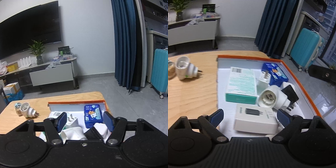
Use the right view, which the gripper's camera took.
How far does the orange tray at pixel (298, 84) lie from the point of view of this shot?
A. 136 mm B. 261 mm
B
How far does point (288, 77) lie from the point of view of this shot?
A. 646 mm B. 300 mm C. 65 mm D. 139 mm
B
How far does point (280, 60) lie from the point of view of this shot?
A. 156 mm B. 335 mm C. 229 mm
B
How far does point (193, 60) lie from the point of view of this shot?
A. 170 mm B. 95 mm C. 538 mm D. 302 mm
D
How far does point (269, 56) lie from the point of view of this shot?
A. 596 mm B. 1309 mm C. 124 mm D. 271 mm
B
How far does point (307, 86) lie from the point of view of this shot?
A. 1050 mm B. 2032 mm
A
